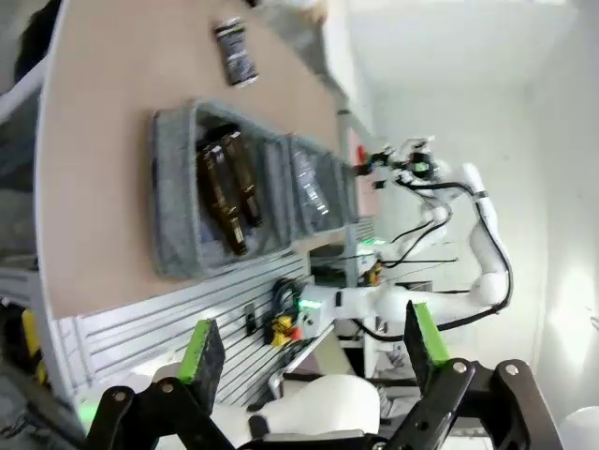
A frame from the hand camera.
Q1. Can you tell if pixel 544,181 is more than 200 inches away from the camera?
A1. no

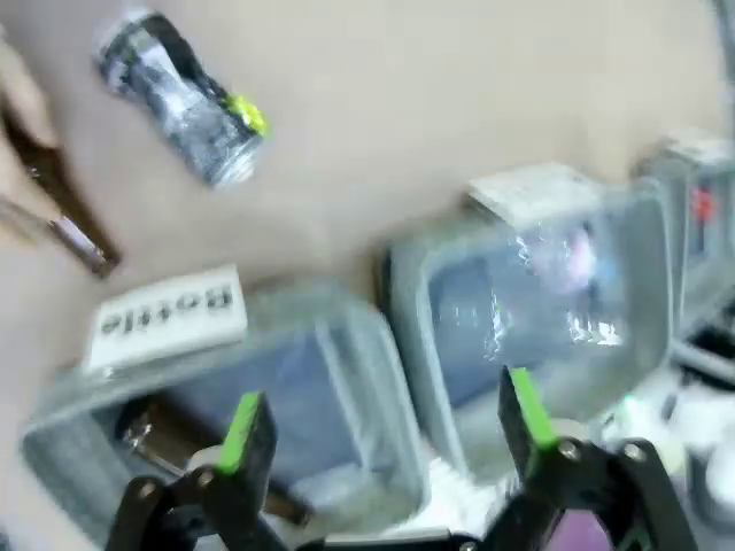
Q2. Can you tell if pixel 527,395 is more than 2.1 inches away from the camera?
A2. yes

